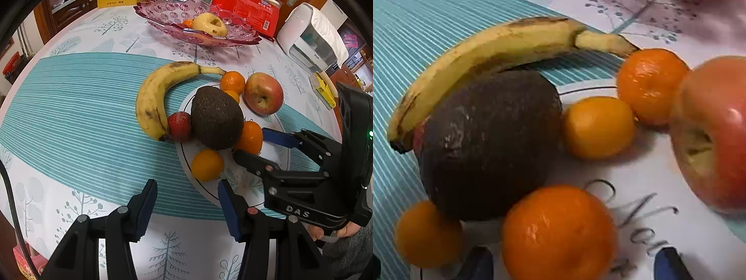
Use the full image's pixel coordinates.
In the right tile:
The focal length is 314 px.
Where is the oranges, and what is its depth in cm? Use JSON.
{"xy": [559, 239], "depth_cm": 10.4}
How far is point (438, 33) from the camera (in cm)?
24.1
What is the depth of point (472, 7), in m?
0.254
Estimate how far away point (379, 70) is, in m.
0.232
